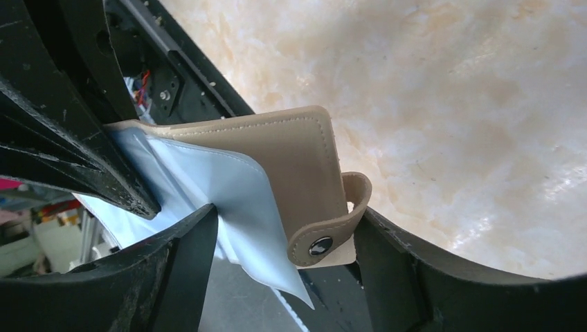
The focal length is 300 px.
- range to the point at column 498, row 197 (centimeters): 21
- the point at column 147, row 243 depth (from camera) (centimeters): 9
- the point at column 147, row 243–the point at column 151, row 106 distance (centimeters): 40
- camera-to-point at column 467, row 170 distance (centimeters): 22
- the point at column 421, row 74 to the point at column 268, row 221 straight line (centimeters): 17
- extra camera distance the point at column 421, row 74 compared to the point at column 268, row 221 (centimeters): 10
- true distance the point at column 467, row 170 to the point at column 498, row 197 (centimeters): 3
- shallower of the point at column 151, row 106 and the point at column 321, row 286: point at column 321, row 286
